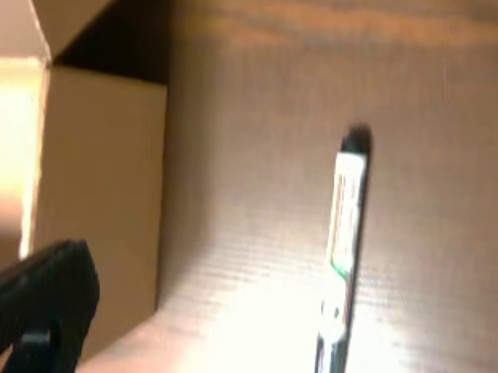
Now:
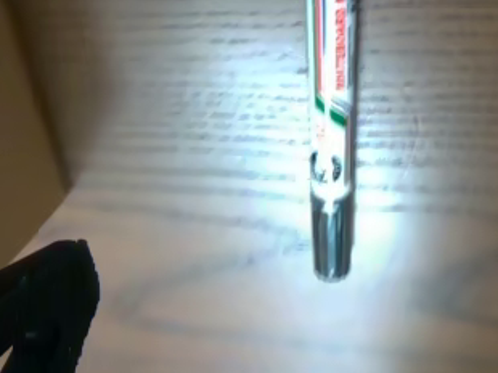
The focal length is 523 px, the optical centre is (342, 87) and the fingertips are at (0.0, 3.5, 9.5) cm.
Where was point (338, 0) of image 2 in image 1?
[350, 199]
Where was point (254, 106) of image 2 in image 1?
[291, 264]
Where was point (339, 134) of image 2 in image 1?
[341, 285]
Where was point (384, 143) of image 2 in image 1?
[371, 302]
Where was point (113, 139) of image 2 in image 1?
[196, 275]
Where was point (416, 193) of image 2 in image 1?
[391, 345]
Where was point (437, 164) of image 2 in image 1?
[406, 325]
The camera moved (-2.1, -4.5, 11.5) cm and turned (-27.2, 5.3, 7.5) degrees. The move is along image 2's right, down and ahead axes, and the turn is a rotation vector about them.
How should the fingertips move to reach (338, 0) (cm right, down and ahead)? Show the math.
Match in image 1: (350, 199)
Lens distortion: small
Without the rotation = (350, 199) rotated by (27.2, -5.3, -7.5) degrees = (299, -52)
Parallax in y = -52 - 0 = -52 px
Pixels from centre = -52 - 87 = -139 px
Depth = (focal length × move down - pixels from centre × move ahead) / parallax = (523 × (-4.5) - (-139) × 11.5) / (-52) = (-2353.5 - (-1598.5)) / (-52) = -755 / (-52) = 14.5 cm
Right of the camera = (x - centre x) × depth / focal length = (338 - 342) × 14.5 / 523 = -0.1 cm
Down from the camera = (y - centre y) × depth / focal length = (0 - 87) × 14.5 / 523 = -2.4 cm
Offset = (right, down, depth) - fingertips = (-0.1, -2.4, 14.5) - (0.0, 3.5, 9.5) = (-0.1, -5.9, 5.0) cm
Would the fingertips close on that exact spot? no
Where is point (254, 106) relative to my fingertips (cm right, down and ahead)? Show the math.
Match in image 1: (291, 264)
Lens distortion: small
Without the rotation = (291, 264) rotated by (27.2, -5.3, -7.5) degrees = (251, 18)
Parallax in y = 18 - 106 = -88 px
Pixels from centre = 18 - 87 = -69 px
Depth = (focal length × move down - pixels from centre × move ahead) / parallax = (523 × (-4.5) - (-69) × 11.5) / (-88) = (-2353.5 - (-793.5)) / (-88) = -1560 / (-88) = 17.7 cm
Right of the camera = (x - centre x) × depth / focal length = (254 - 342) × 17.7 / 523 = -3.0 cm
Down from the camera = (y - centre y) × depth / focal length = (106 - 87) × 17.7 / 523 = 0.6 cm
Offset = (right, down, depth) - fingertips = (-3.0, 0.6, 17.7) - (0.0, 3.5, 9.5) = (-3.0, -2.9, 8.2) cm
Would the fingertips close on that exact spot? no
